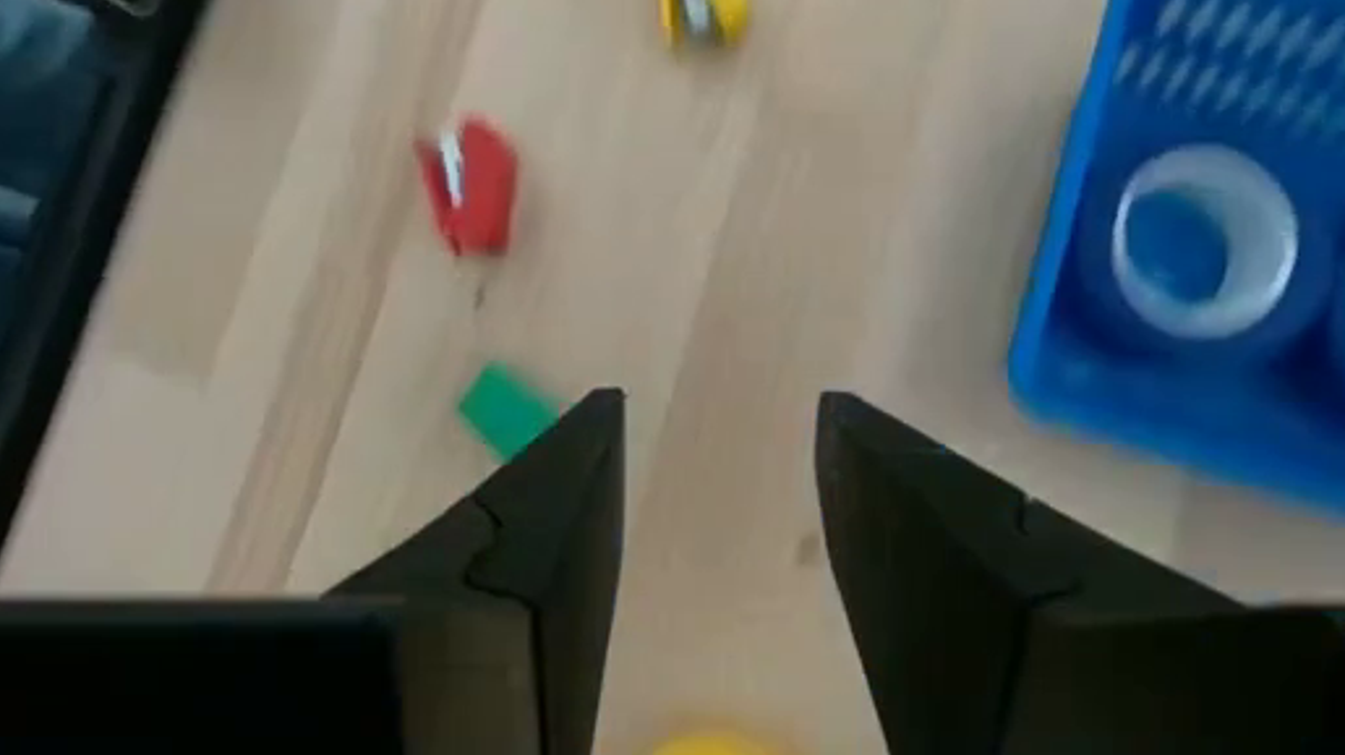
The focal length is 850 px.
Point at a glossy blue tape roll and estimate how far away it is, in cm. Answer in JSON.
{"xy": [1202, 249], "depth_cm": 23.5}
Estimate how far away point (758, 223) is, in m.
0.25
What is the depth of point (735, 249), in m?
0.25
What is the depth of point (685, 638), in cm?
23.8
